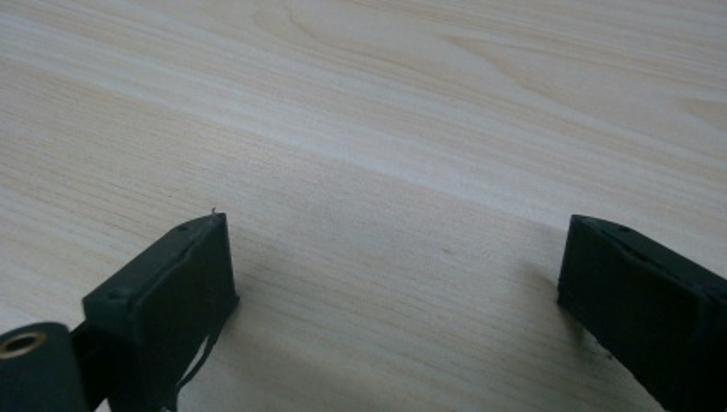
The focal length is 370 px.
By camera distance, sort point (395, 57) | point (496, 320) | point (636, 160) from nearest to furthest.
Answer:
point (496, 320), point (636, 160), point (395, 57)

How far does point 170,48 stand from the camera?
14.4 centimetres

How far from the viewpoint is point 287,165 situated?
0.397 ft

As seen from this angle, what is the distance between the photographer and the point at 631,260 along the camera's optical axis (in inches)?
2.69

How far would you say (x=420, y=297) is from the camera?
10.3 cm

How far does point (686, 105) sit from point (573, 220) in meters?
0.09

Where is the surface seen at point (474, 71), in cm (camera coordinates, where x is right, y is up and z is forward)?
(4.2, 5.0, 14.0)

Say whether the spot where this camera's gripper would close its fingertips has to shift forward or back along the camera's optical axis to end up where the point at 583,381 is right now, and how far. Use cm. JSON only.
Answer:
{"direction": "back", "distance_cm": 1.9}

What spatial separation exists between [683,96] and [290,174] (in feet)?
0.47

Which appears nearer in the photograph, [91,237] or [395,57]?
[91,237]

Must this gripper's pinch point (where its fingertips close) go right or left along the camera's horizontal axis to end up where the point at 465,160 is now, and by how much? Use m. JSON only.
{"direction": "right", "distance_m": 0.025}

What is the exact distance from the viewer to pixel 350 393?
0.09 meters

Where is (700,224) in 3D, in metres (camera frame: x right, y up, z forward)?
(0.103, -0.006, 0.112)

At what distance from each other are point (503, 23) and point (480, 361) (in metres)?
0.13

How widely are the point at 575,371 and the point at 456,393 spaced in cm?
3.1

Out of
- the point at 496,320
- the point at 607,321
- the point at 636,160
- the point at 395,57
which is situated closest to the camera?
the point at 607,321

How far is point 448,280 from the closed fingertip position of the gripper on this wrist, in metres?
0.02

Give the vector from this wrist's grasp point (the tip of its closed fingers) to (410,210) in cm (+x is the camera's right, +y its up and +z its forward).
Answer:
(0.6, 0.5, 0.2)

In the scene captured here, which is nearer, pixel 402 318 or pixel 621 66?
pixel 402 318

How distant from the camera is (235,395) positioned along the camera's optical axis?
0.09 m

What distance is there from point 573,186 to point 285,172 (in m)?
0.09

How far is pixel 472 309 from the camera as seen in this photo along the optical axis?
0.10 meters

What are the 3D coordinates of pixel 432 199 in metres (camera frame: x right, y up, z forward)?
(0.022, 0.002, 0.116)

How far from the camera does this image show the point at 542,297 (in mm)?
103

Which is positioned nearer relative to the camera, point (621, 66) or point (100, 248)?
point (100, 248)

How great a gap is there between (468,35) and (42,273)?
0.542 feet

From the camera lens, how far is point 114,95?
0.13 m
